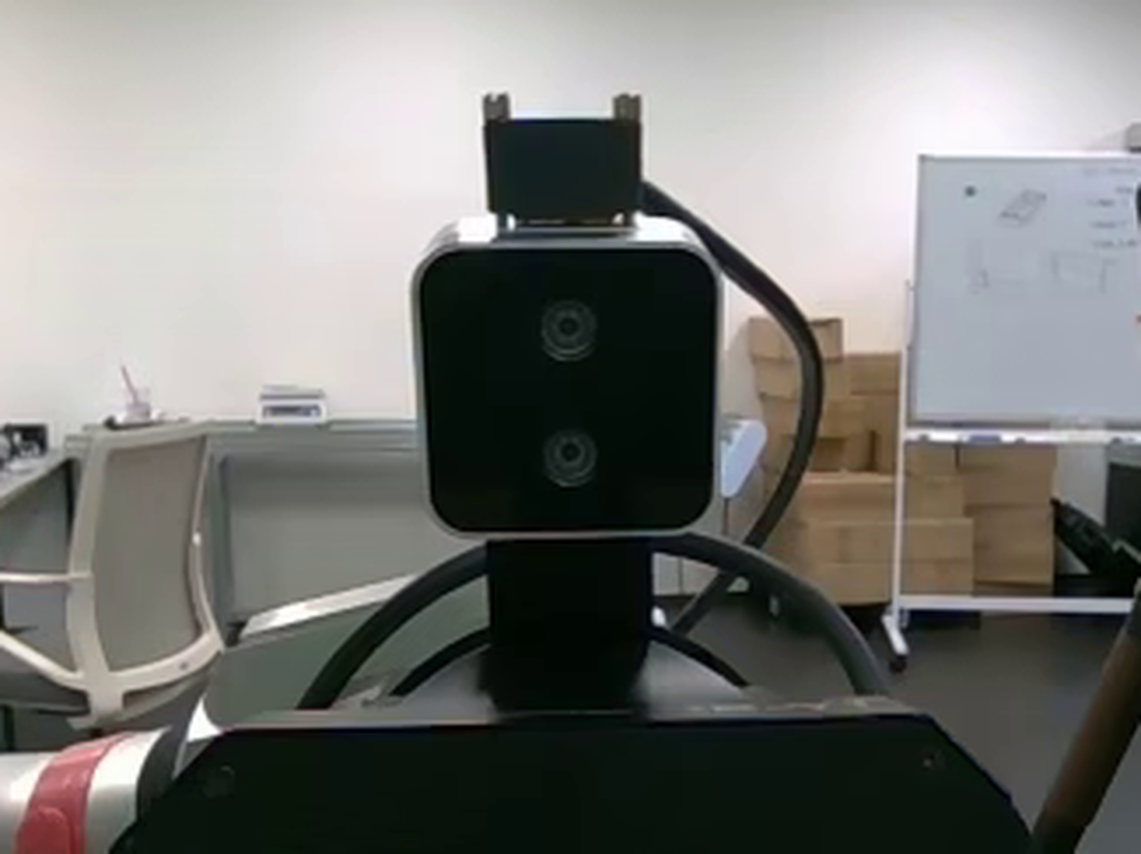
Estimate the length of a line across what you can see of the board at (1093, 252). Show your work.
Actual span ≈ 98.1 cm
Edges: (1091, 424), (1095, 155)
Span in the image = √((1095 - 1091)² + (424 - 155)²) = 269 px
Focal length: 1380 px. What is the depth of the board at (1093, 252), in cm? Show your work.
Distance = focal length × actual span / span in the image = 1380 × 98.1 / 269 = 503.3 cm
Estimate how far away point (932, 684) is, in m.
4.80
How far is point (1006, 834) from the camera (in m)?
0.18
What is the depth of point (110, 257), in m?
5.21
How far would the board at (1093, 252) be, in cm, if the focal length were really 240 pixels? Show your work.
Distance = focal length × actual span / span in the image = 240 × 98.1 / 269 = 87.5 cm
